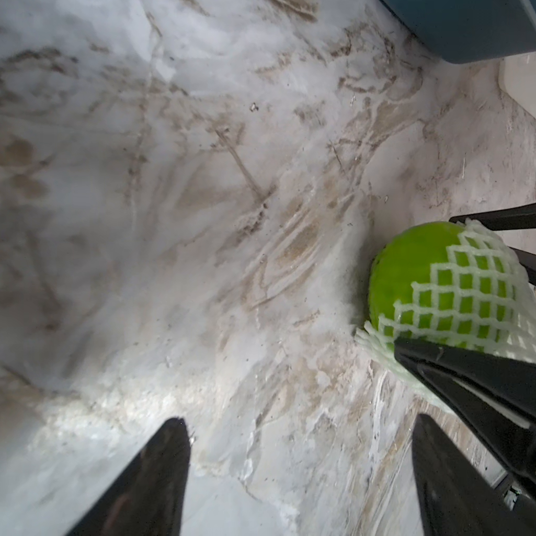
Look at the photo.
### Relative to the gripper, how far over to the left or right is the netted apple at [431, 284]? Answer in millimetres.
60 right

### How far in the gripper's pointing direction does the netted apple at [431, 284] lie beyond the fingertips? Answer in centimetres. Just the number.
8

